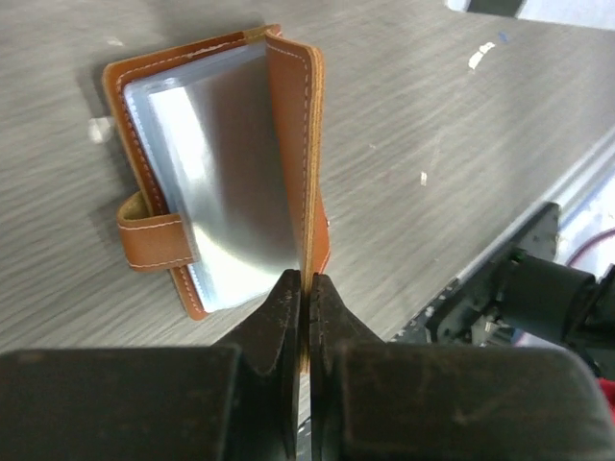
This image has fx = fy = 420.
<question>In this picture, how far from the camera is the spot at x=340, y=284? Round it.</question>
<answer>That's 0.23 metres.</answer>
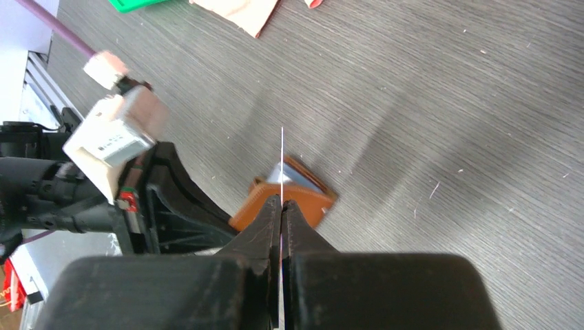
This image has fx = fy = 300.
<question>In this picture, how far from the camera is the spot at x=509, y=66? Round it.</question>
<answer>That's 0.21 metres.</answer>
